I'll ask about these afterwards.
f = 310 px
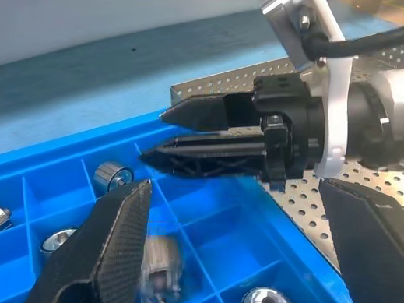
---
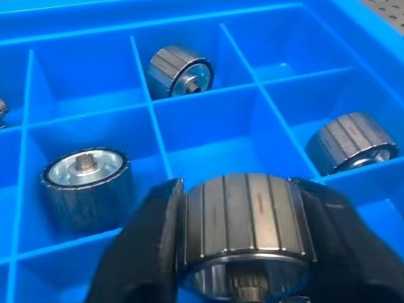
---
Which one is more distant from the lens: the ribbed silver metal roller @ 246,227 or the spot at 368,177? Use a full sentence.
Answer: Of the ribbed silver metal roller @ 246,227 and the spot at 368,177, the more remote from the camera is the spot at 368,177.
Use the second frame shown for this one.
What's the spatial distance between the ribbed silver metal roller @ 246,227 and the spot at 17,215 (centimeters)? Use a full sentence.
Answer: From the ribbed silver metal roller @ 246,227 to the spot at 17,215 it is 7.7 centimeters.
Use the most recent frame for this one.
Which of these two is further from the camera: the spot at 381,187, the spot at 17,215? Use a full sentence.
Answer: Depth comparison of the spot at 381,187 and the spot at 17,215: the farther is the spot at 381,187.
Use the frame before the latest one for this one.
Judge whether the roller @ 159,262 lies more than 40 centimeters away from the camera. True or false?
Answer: False.
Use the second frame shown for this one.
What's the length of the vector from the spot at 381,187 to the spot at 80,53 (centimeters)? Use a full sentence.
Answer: The segment joining the spot at 381,187 and the spot at 80,53 has a length of 16.0 centimeters.
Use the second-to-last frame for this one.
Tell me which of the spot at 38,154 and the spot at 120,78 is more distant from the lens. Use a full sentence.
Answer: Of the spot at 38,154 and the spot at 120,78, the one farther from the camera is the spot at 120,78.
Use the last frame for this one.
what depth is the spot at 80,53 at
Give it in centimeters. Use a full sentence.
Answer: The z-distance from the camera to the spot at 80,53 is 16.3 centimeters.
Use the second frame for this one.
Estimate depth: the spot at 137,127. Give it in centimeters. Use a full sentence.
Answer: The picture puts the spot at 137,127 at a depth of 14.0 centimeters.
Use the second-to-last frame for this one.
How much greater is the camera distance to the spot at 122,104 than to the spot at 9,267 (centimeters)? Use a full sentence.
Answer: The spot at 122,104 sits deeper in the scene than the spot at 9,267, by 19.1 centimeters.
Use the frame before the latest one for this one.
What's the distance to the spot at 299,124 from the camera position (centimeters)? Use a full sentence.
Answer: The spot at 299,124 is at a depth of 16.9 centimeters.
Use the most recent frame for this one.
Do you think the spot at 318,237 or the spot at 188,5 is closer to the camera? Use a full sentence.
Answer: Comparing the spot at 318,237 and the spot at 188,5, the smaller distance from the camera belongs to the spot at 318,237.
